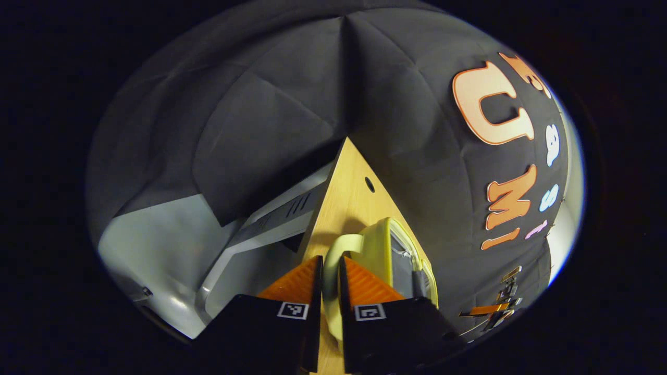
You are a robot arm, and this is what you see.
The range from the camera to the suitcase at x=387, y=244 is 16 cm.
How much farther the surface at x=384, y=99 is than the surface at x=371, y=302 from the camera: 33 cm.
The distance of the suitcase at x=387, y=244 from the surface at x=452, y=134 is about 48 cm.
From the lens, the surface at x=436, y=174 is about 52 cm away.
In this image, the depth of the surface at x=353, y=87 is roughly 40 cm.
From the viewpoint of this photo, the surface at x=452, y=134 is 40 cm away.
